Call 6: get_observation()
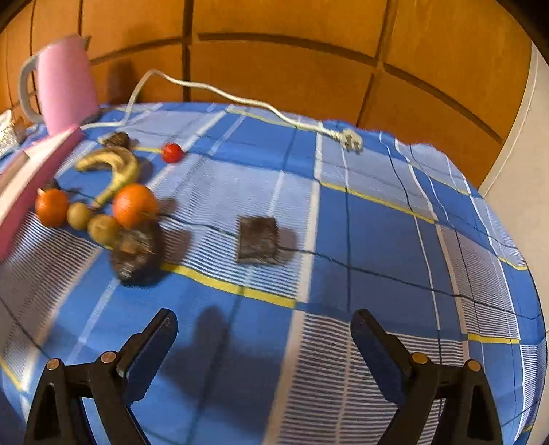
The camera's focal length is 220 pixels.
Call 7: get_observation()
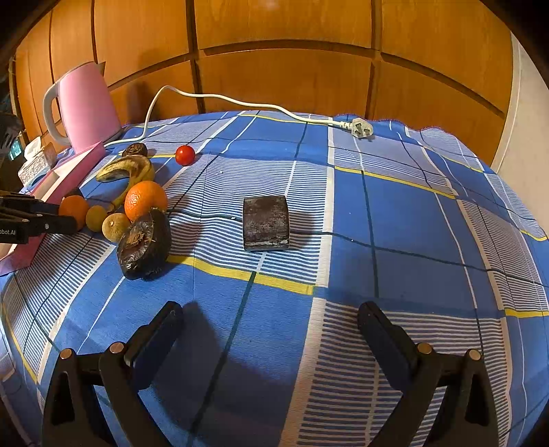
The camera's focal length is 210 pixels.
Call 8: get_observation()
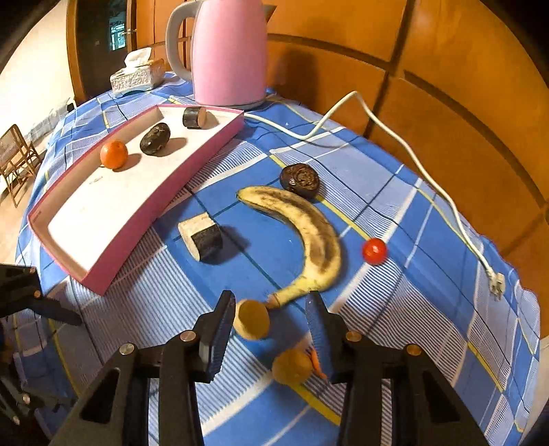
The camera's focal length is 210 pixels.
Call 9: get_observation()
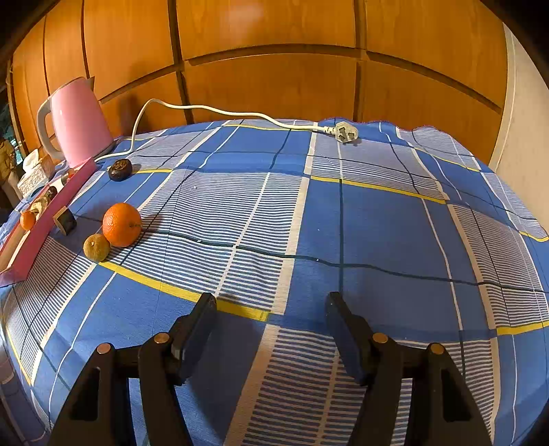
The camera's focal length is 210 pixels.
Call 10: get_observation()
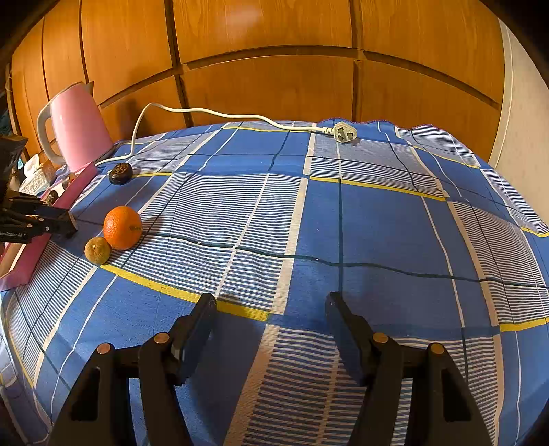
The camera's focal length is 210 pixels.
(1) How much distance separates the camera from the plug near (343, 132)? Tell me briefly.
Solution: The plug near (343, 132) sits 274 mm from the camera.
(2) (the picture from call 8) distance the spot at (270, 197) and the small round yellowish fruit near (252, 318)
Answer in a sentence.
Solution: Going straight from the spot at (270, 197) to the small round yellowish fruit near (252, 318) covers 107 mm.
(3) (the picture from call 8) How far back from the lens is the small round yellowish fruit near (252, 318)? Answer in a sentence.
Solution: The small round yellowish fruit near (252, 318) is at a depth of 131 mm.
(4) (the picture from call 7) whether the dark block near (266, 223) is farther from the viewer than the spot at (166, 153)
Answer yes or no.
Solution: No
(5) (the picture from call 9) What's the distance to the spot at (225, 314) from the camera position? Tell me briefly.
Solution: The depth at the spot at (225, 314) is 116 mm.
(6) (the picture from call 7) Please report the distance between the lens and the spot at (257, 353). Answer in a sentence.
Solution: From the look of it, the spot at (257, 353) is 94 mm from the camera.
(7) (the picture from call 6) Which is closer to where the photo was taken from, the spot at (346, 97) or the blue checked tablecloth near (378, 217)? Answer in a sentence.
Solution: Comparing how far the spot at (346, 97) and the blue checked tablecloth near (378, 217) are from the camera, the nearer is the blue checked tablecloth near (378, 217).
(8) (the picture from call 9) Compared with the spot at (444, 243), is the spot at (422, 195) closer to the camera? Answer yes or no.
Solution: No
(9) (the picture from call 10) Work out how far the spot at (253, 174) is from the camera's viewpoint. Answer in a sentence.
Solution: From where the picture was taken, the spot at (253, 174) is about 227 mm away.
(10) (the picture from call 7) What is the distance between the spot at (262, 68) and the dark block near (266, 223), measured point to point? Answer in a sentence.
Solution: The distance of the spot at (262, 68) from the dark block near (266, 223) is about 402 mm.
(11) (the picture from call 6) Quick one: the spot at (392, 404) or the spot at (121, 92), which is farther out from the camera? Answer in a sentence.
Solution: Looking at the spot at (121, 92) and the spot at (392, 404), the one further back is the spot at (121, 92).
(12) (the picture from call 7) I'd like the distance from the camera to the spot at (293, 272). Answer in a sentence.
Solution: The estimated depth of the spot at (293, 272) from the camera is 128 mm.
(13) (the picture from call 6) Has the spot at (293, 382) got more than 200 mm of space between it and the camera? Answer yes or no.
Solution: No
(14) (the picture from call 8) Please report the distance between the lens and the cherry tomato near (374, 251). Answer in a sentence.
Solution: The cherry tomato near (374, 251) is at a depth of 178 mm.
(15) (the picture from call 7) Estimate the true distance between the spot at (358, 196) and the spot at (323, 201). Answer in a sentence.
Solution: The Euclidean distance from the spot at (358, 196) to the spot at (323, 201) measures 39 mm.
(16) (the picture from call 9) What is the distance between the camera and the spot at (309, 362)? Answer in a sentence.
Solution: Along the camera's viewing axis, the spot at (309, 362) is 94 mm out.
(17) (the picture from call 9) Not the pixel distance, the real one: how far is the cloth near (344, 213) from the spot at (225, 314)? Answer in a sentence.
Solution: A straight line from the cloth near (344, 213) to the spot at (225, 314) would be 124 mm long.
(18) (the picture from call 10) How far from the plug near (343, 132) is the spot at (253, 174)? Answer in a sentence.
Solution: The direct distance between the spot at (253, 174) and the plug near (343, 132) works out to 164 mm.
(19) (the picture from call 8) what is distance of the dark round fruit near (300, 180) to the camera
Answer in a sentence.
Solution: Looking through the camera, the dark round fruit near (300, 180) is about 211 mm away.
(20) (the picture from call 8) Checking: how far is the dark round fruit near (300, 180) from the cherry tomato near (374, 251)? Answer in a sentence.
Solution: The segment joining the dark round fruit near (300, 180) and the cherry tomato near (374, 251) has a length of 102 mm.
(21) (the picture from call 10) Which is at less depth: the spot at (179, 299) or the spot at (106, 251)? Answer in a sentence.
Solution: Between the spot at (179, 299) and the spot at (106, 251), the one closer to the camera is the spot at (179, 299).
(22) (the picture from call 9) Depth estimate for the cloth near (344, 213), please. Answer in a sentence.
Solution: In camera coordinates, the cloth near (344, 213) has a depth of 172 mm.
